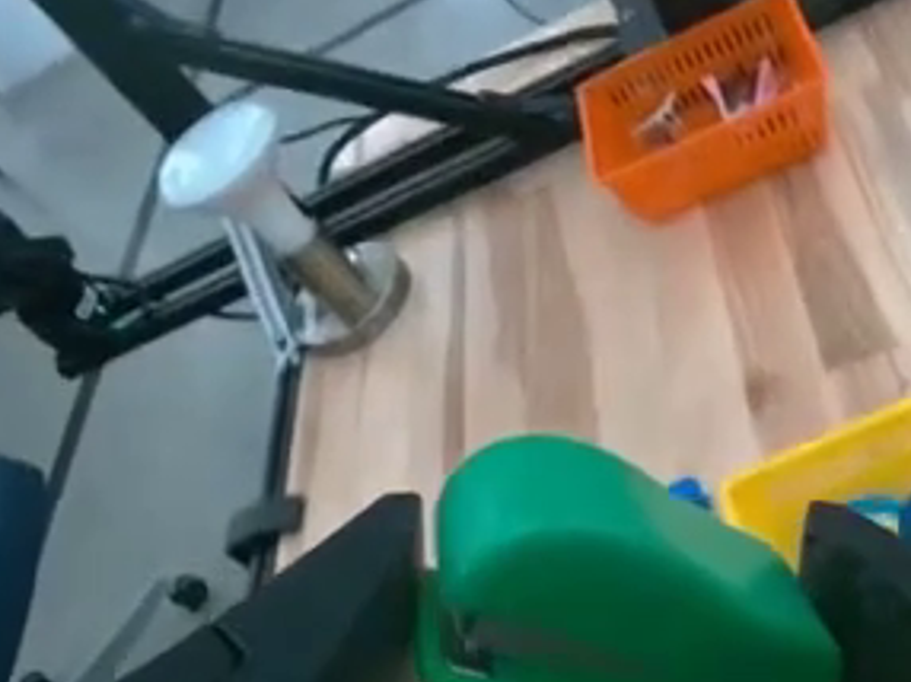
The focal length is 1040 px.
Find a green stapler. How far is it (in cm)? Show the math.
Position in the image: (619, 594)
Edges: (439, 552), (836, 644)
Size in the image = √((836 − 439)² + (644 − 552)²) = 408 px
Physical size ≈ 3.8 cm
Depth = focal length × physical size ÷ size in the image = 1040 × 3.8 ÷ 408 = 9.7 cm
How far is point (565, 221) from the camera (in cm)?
72.9
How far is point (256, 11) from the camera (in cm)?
375.6
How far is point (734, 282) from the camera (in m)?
0.61
